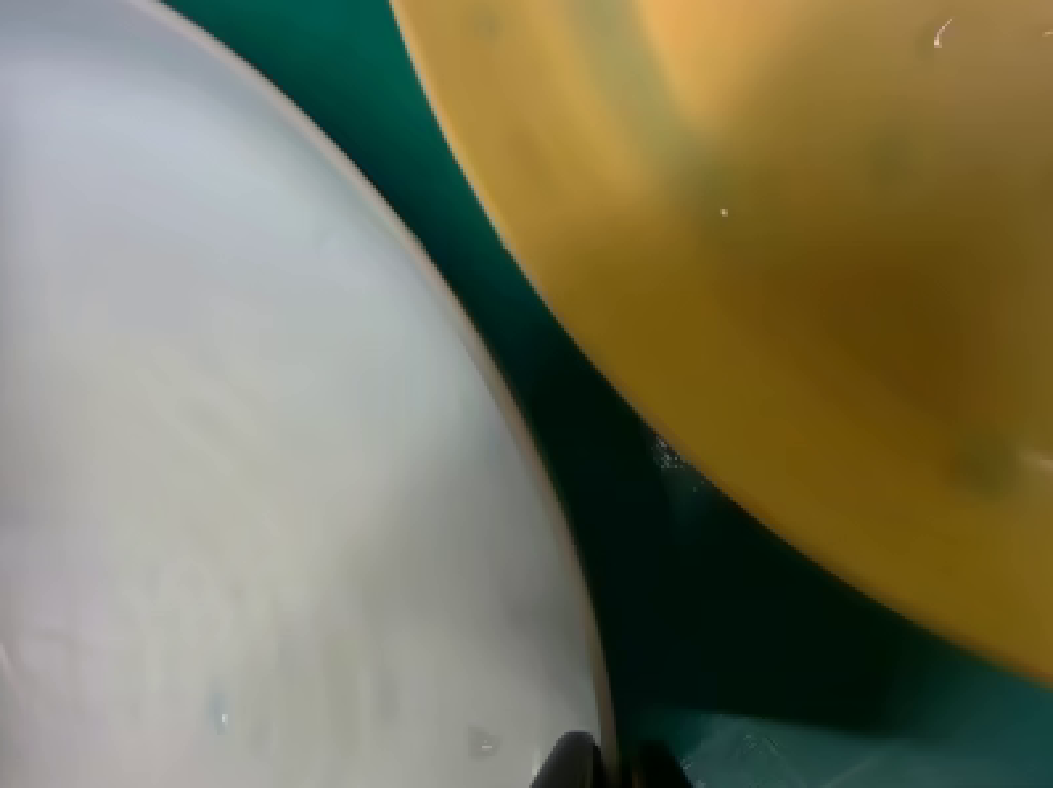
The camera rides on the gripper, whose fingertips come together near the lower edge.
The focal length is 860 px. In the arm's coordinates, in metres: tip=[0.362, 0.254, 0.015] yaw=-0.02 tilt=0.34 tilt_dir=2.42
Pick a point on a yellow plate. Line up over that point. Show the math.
Yellow plate: pixel (996, 257)
Going straight down, the gripper lands at: (636, 722)
Error right in the image ~ 0.036 m
Error up in the image ~ 0.057 m
Image right, in the arm's axes = (cos(yaw), sin(yaw)) = (cos(-0.02), sin(-0.02)) = (1.000, -0.020)
Image up, in the arm's axes = (-sin(yaw), cos(yaw)) = (0.020, 1.000)
Move = error right * image right + error up * image up = 0.036 * (1.000, -0.020) + 0.057 * (0.020, 1.000) = (0.037, 0.056) m
Target = tip + move = (0.362, 0.254) + (0.037, 0.056) = (0.399, 0.310) m
Distance to move = sqrt(0.037**2 + 0.056**2) = 0.067 m
Lined up to begin with (within 0.02 m)? 0.067 >= 0.02, so no
